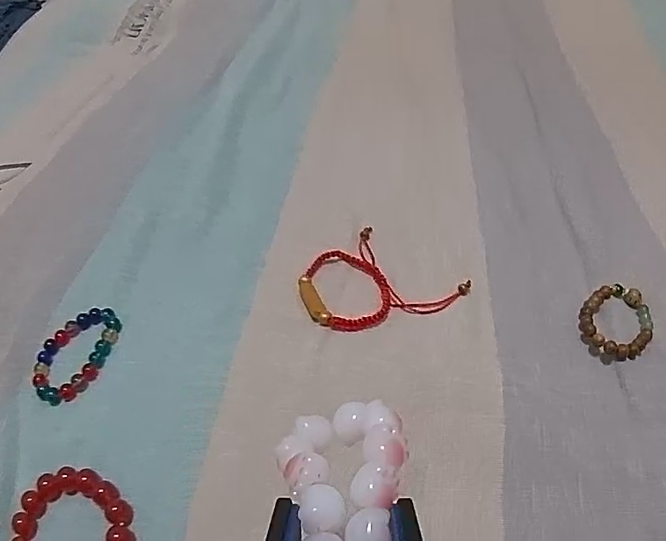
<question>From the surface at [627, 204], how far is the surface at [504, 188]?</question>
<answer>approx. 4.2 in</answer>
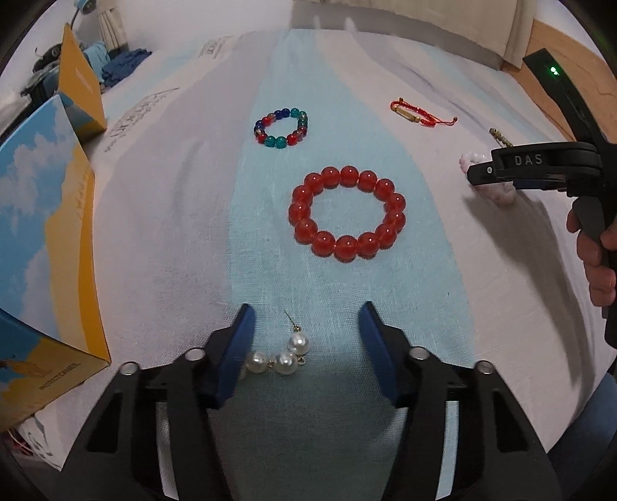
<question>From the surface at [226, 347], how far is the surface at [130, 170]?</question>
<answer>approx. 8.1 in</answer>
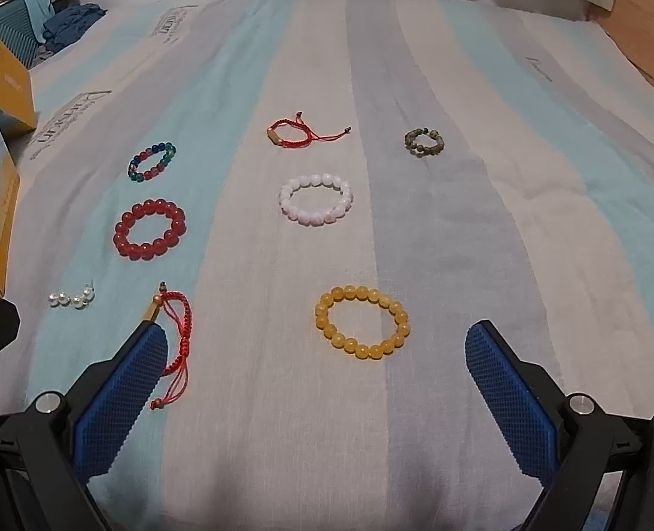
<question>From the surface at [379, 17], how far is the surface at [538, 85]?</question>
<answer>approx. 18.9 in</answer>
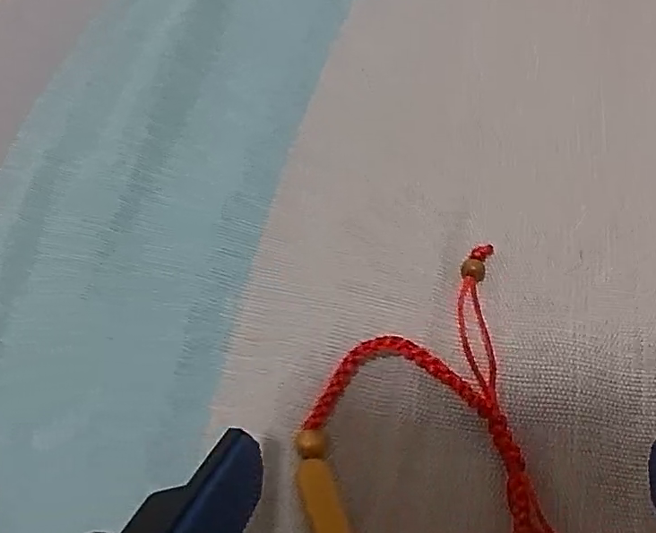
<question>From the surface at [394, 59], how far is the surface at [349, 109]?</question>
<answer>approx. 1.1 in</answer>
